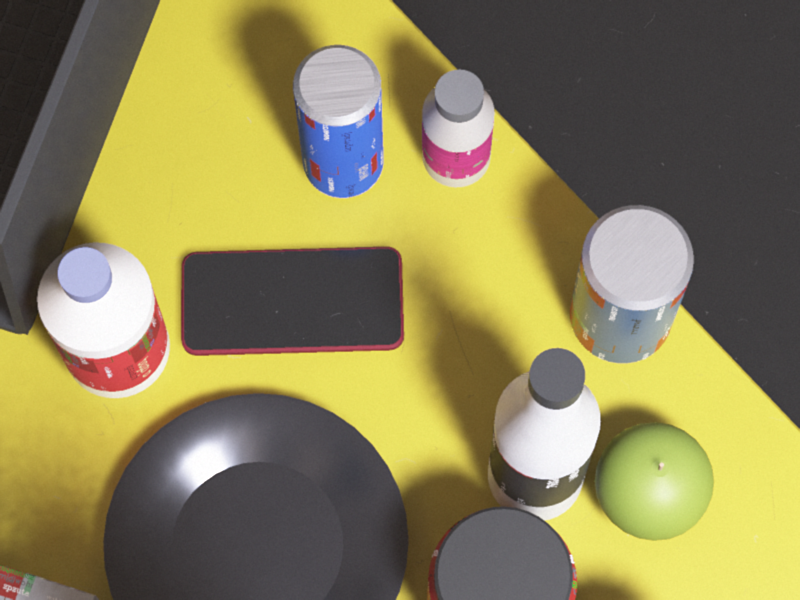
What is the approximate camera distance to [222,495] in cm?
142.8

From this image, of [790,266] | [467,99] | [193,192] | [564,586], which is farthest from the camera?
[790,266]

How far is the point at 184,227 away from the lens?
4.877 feet

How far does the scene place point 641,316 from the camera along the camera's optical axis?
1.36 m

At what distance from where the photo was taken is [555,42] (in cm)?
242.4

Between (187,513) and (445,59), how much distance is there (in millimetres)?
350

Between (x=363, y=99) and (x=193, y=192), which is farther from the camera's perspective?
(x=193, y=192)

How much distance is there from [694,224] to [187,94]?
0.96m

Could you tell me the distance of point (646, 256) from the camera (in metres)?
1.35

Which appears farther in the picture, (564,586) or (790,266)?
(790,266)

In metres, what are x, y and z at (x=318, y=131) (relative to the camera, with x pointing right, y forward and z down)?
(-0.049, 1.383, -0.102)

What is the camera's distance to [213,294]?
1464mm

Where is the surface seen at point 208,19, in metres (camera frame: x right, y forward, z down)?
(-0.129, 1.531, -0.188)

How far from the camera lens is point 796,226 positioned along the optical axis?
2.36 meters

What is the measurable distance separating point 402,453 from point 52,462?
221mm

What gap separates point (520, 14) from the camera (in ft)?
7.99

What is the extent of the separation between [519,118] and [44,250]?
3.468 ft
